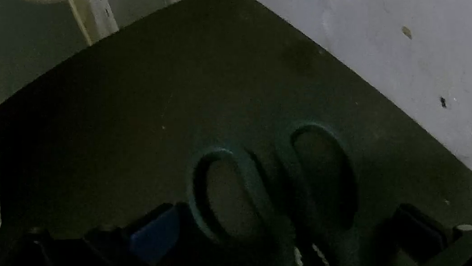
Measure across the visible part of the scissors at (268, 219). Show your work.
Actual size: about 7.5 cm
Edge pixels: (204, 234), (357, 200)
Apparent size = sqrt((357 - 204)^2 + (234 - 200)^2) = 157 px
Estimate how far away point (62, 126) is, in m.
0.19
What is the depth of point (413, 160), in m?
0.17
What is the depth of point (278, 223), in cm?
15.3
